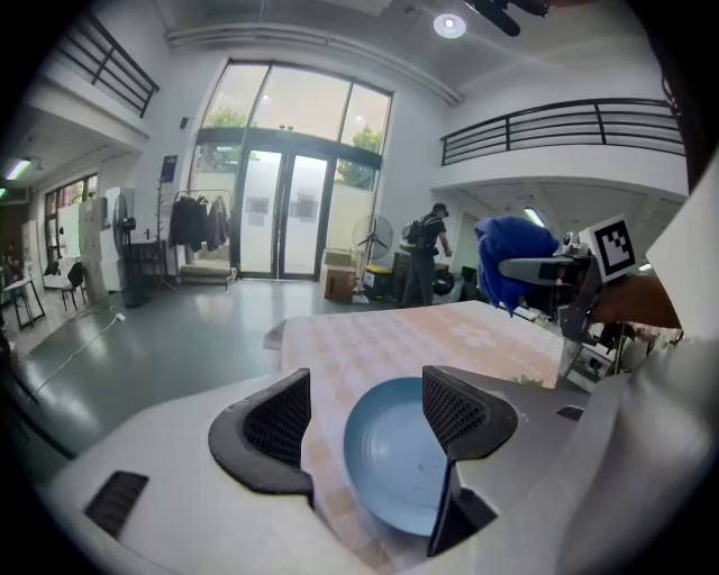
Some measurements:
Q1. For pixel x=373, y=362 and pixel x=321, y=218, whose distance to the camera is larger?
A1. Pixel x=321, y=218.

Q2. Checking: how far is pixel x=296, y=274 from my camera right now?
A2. Approx. 3.15 m.

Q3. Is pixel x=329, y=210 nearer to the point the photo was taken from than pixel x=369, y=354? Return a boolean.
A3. False

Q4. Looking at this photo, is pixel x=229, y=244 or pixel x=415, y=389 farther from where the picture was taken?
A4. Pixel x=229, y=244.

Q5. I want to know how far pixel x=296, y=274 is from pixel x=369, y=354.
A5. Approx. 3.07 m.

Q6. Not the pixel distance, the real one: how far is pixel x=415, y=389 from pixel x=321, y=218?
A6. Approx. 3.21 m.

